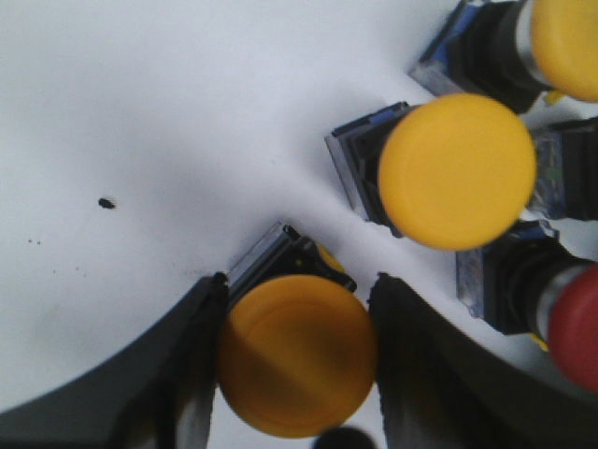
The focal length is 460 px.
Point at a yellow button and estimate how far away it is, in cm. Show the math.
Position in the image: (458, 170)
Edges: (378, 172), (534, 172)
Apparent size = 534 - 378 = 156 px
Actual size ≈ 3.8 cm
Depth = focal length · actual size / apparent size = 460 · 3.8 / 156 = 11.2 cm
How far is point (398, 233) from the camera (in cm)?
14.8
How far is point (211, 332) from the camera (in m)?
0.11
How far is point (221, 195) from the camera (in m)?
0.18
